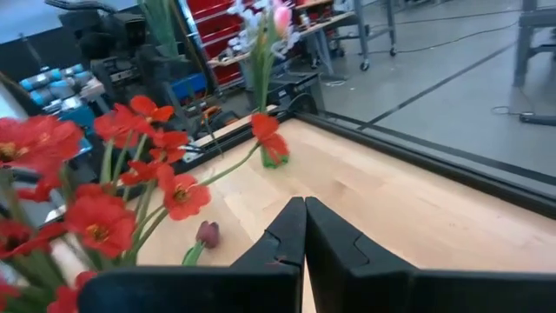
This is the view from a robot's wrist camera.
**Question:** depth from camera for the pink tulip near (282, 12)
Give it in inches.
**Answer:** 18.8 in

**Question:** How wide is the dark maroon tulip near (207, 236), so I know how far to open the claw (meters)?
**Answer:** 0.036 m

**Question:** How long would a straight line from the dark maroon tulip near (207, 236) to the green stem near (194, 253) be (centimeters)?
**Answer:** 3.3 cm

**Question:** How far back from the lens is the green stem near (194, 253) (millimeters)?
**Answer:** 449 mm

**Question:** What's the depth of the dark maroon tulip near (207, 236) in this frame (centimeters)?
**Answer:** 45.8 cm

